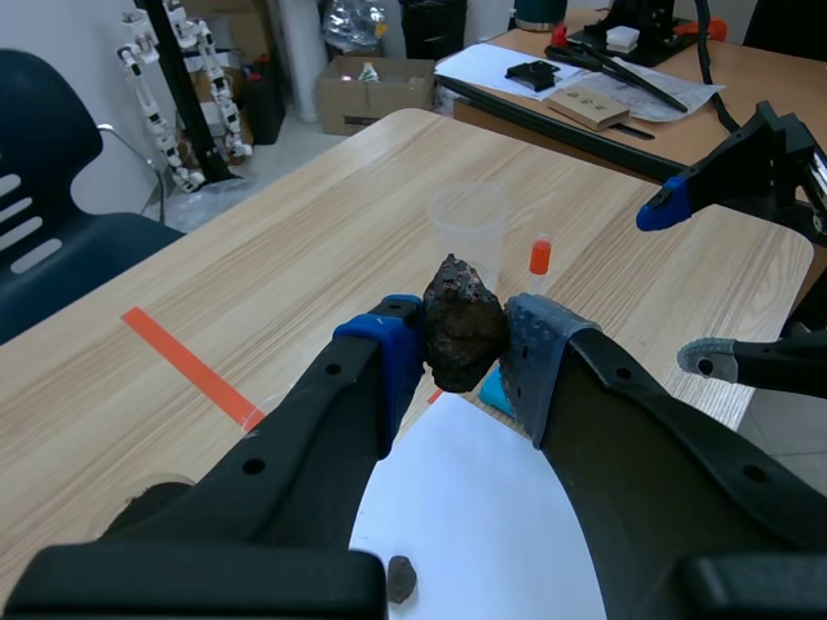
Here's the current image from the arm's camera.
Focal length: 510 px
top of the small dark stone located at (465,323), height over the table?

About 10.6 inches

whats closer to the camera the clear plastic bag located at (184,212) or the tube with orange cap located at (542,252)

The tube with orange cap

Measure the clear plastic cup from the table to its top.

About 3.8 inches

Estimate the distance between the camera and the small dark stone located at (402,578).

About 12.7 inches

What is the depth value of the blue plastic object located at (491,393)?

About 16.4 inches

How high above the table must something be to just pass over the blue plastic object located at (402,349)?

About 11.0 inches

